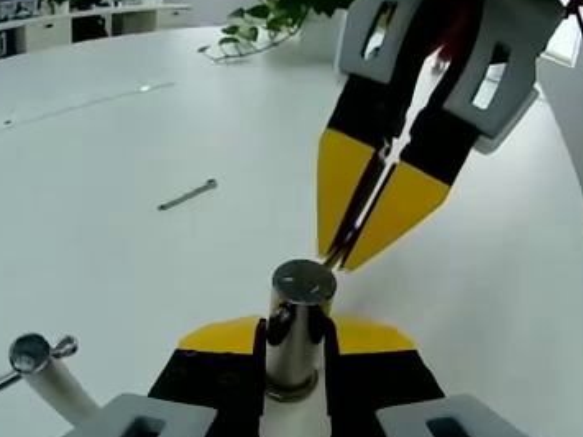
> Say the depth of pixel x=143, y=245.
7.7 inches
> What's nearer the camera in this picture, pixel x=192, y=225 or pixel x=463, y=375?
Pixel x=463, y=375
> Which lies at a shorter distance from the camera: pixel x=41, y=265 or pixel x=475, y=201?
Pixel x=41, y=265
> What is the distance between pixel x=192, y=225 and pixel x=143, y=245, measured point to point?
1.4 inches
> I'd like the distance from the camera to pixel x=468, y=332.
6.5 inches
